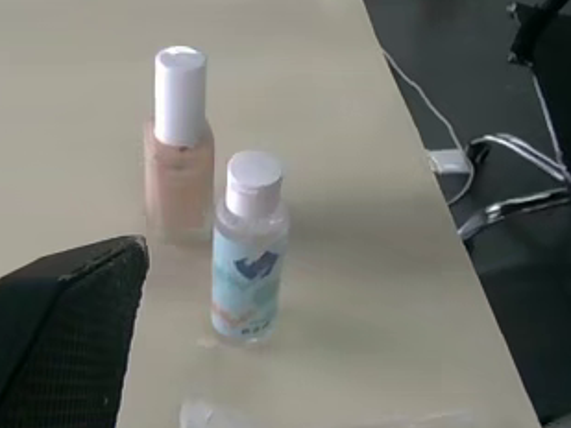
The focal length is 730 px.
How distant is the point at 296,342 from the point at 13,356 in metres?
0.300

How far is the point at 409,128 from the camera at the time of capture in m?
0.494

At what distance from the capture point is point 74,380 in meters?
0.077

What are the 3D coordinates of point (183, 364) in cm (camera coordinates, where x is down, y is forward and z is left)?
(7.0, 34.7, 4.7)

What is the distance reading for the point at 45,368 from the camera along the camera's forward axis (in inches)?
2.76

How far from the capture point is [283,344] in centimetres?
36.0

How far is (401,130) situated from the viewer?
494 mm

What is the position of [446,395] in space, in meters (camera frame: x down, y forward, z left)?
(0.085, 0.341, -0.075)

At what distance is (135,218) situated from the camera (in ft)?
1.365

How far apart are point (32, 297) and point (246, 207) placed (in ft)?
0.754

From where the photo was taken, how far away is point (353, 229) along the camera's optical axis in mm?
421

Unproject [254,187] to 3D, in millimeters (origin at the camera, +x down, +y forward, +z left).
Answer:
(-11, 298, 13)

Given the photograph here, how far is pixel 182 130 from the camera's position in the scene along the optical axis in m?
0.361

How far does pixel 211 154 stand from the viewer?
383mm
